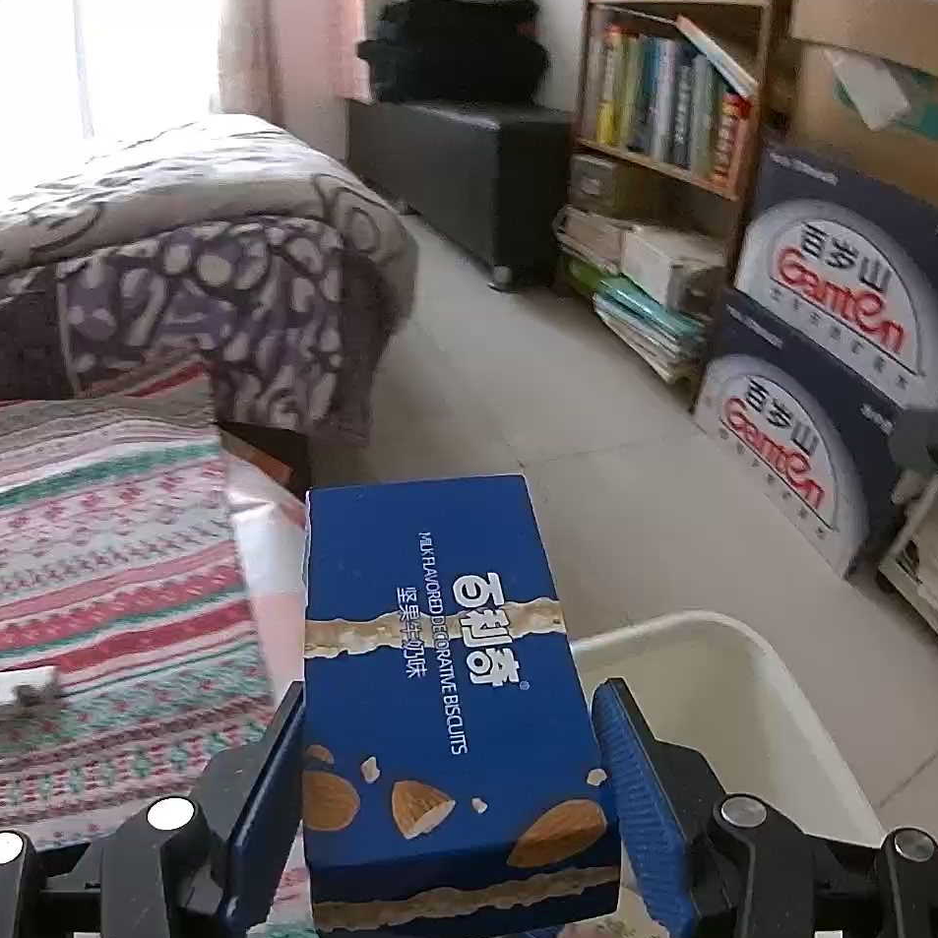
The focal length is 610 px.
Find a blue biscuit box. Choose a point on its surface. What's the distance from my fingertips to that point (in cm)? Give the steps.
Where the fingertips would meet: pixel (457, 705), depth: about 13.1 cm
Blue biscuit box: pixel (457, 794), depth: about 9.9 cm
Ahead = object depth - fingertip depth = 9.9 - 13.1 = -3.2 cm
Right of the fingertips: about 0.0 cm
Down from the fingertips: about 0.8 cm
Straight-line distance = sqrt(ahead^2 + right^2 + down^2) = sqrt((-3.2)^2 + 0.0^2 + 0.8^2) = 3.3 cm
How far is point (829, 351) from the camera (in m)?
0.629
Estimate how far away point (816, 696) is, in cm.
57.0
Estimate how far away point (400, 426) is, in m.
0.875
